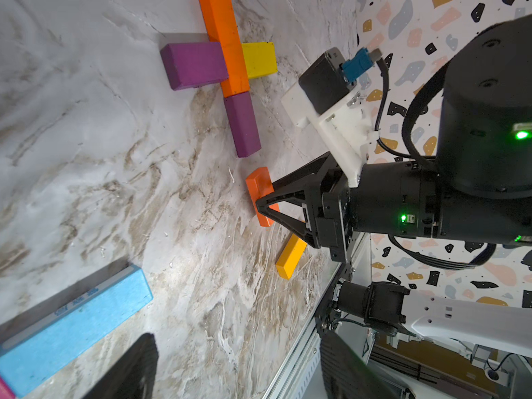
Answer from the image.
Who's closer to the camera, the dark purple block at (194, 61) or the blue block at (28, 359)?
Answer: The blue block sits closer.
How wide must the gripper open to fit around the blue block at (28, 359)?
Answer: roughly 3.1 cm
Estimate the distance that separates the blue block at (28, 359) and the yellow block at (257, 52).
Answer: My estimate is 30.6 cm.
